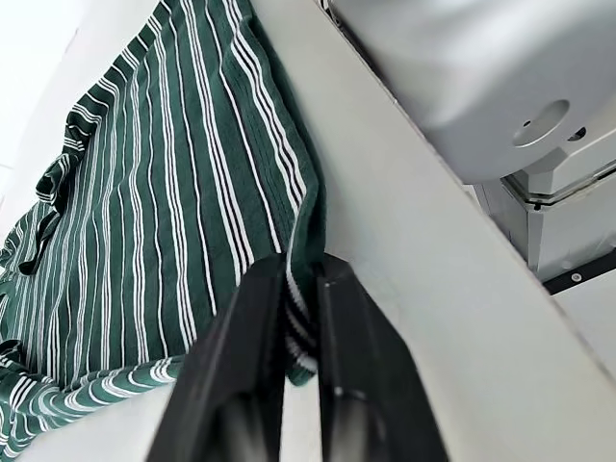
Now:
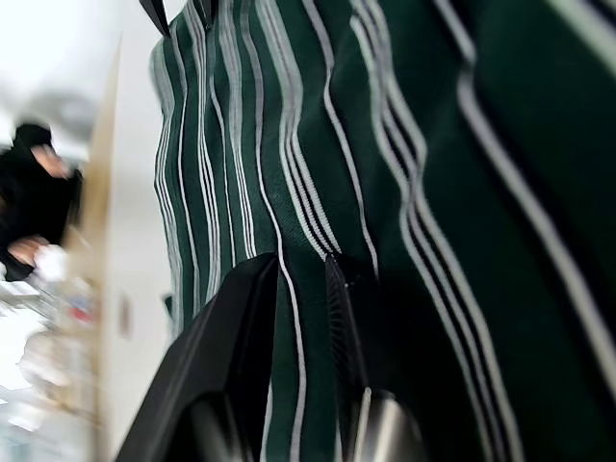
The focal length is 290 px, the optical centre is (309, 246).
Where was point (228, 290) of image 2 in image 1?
on the gripper
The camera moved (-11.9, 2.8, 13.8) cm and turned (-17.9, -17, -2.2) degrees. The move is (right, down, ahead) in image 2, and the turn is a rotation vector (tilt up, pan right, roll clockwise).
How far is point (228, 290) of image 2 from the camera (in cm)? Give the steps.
In image 1: it moves with the camera, so can't triangulate
Depth by eye: about 7.0 cm
